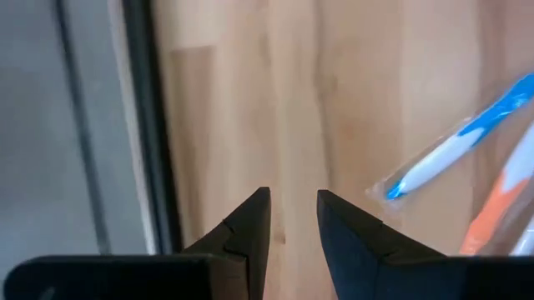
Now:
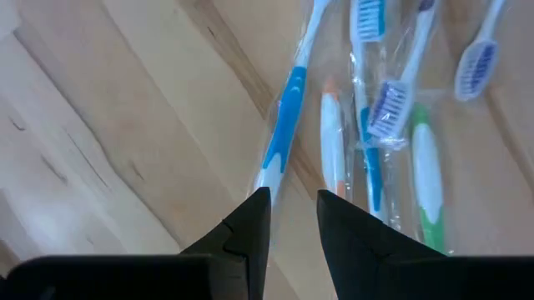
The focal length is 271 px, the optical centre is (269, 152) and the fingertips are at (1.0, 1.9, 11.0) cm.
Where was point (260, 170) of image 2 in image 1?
[451, 136]
